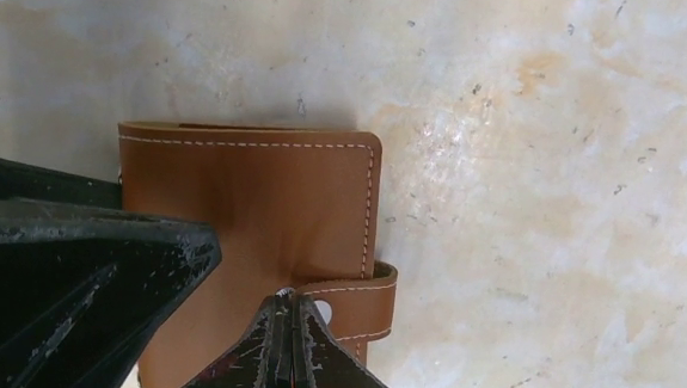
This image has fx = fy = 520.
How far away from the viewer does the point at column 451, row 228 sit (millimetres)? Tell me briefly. Roughly 177 mm.
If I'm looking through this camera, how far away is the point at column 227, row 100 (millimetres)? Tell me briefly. The point at column 227, row 100 sits about 158 mm away.
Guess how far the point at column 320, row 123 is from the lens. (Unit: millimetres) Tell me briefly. The depth is 163 mm.
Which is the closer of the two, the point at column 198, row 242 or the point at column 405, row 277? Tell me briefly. The point at column 198, row 242 is nearer.
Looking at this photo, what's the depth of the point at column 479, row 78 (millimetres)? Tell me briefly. 164 mm.
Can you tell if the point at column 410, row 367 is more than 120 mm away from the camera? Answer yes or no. yes
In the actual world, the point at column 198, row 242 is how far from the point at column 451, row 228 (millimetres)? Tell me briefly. That's roughly 87 mm.
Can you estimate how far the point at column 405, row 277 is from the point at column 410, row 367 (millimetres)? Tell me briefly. They're about 37 mm apart.
